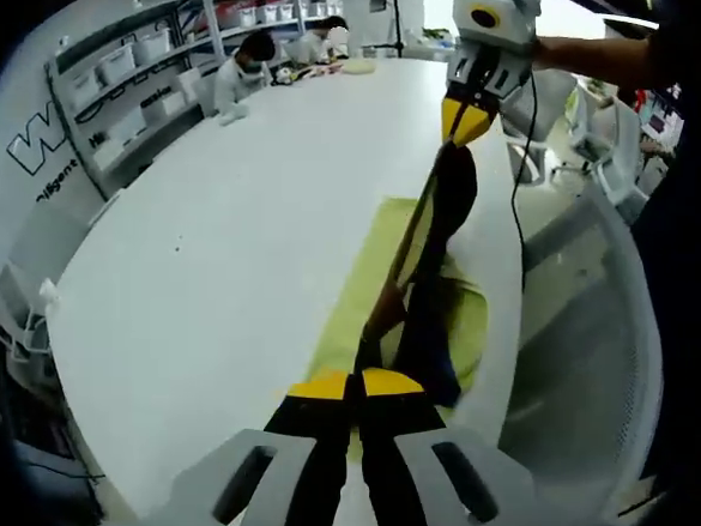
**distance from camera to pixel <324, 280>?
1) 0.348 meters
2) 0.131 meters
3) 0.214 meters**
1) 0.348 meters

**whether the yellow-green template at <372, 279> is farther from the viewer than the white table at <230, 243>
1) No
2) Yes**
1) No

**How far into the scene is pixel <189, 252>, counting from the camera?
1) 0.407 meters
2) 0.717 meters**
1) 0.407 meters

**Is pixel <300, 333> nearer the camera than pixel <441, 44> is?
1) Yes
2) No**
1) Yes

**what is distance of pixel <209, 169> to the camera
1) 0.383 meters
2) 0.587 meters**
2) 0.587 meters

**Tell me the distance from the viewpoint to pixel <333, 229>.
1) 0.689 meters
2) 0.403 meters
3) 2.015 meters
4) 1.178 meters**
2) 0.403 meters

